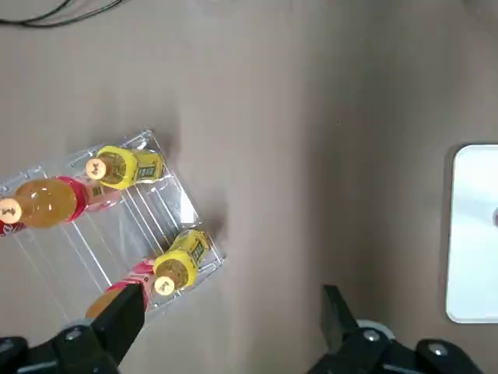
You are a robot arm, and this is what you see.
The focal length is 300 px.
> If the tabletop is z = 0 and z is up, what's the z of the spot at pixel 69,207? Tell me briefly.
Measured up from the tabletop, the spot at pixel 69,207 is at 0.229 m.
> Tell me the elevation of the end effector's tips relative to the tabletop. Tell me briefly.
To bring its tips level with the tabletop, the hand must descend 0.470 m.
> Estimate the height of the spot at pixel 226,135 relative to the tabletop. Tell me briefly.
The spot at pixel 226,135 is 0.000 m above the tabletop.
